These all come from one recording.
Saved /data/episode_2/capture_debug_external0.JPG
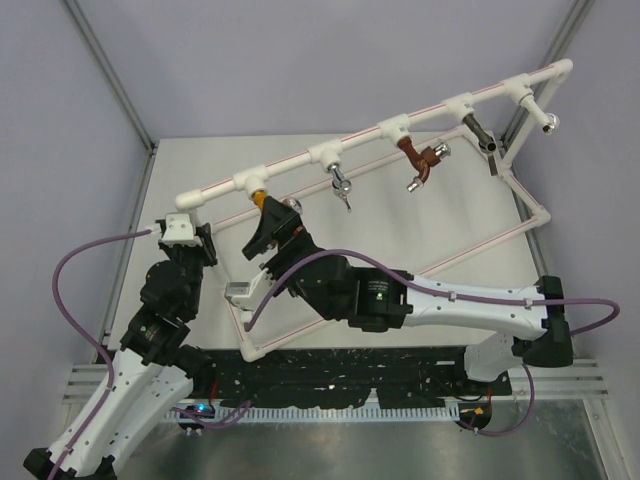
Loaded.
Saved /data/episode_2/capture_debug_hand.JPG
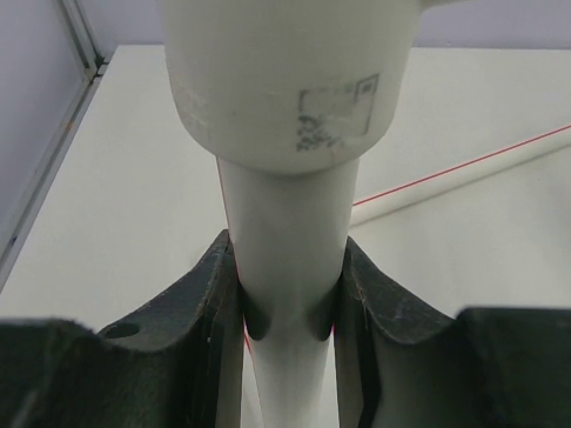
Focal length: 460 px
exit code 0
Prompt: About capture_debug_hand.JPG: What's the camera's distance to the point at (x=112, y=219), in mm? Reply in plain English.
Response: 489mm, roughly.

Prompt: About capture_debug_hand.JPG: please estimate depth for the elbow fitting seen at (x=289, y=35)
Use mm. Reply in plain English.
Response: 55mm from the camera.

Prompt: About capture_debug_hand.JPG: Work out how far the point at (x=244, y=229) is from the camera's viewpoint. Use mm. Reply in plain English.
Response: 92mm from the camera.

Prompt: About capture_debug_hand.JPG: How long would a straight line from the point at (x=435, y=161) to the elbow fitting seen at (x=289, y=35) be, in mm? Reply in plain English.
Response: Just about 494mm.

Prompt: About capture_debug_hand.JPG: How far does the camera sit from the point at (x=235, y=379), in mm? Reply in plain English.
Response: It's roughly 107mm from the lens.

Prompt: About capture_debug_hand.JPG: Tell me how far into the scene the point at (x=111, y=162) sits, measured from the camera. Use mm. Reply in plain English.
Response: It's 536mm away.

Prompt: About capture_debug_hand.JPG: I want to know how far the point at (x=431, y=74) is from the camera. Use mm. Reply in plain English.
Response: 610mm.

